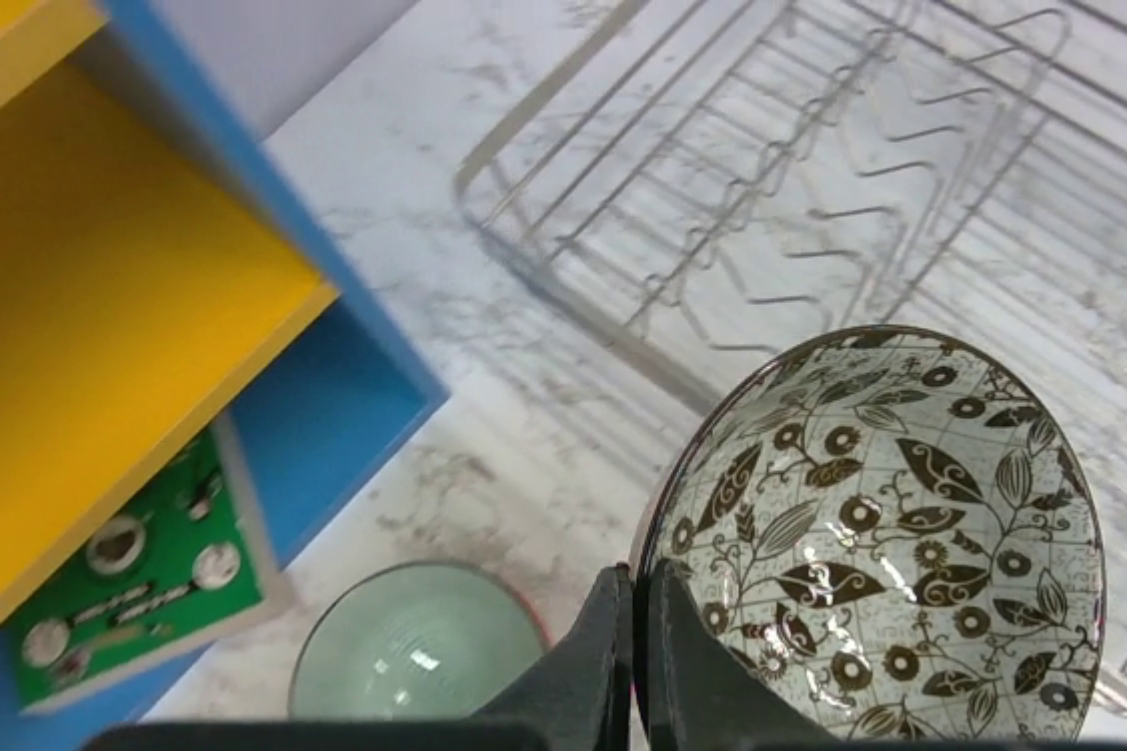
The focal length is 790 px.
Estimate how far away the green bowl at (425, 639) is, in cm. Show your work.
Physical span: about 10.4 cm
Opposite edges: (307, 640), (545, 640)
Span in pixels = 545 - 307 = 238 px
Depth = focal length * physical span / span in pixels = 790 * 10.4 / 238 = 34.5 cm
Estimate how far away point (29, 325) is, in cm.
31.2
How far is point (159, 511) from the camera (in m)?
0.402
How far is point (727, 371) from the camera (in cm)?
44.7
